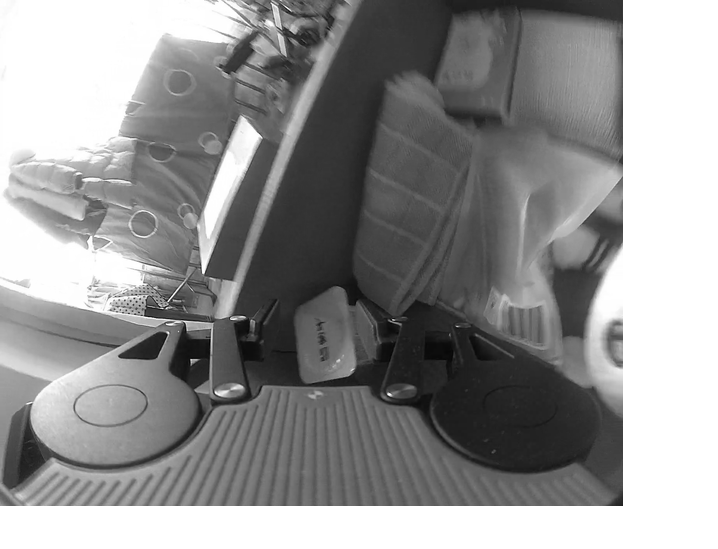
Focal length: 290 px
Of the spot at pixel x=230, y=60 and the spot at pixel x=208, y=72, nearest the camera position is the spot at pixel x=230, y=60.
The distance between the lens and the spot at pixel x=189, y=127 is one hundred eighty-five centimetres.
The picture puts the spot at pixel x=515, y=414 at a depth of four centimetres.
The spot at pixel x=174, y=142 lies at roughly one hundred eighty-two centimetres from the camera.
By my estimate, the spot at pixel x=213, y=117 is one hundred ninety-two centimetres from the camera.
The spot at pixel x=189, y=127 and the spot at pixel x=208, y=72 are forty-four centimetres apart.
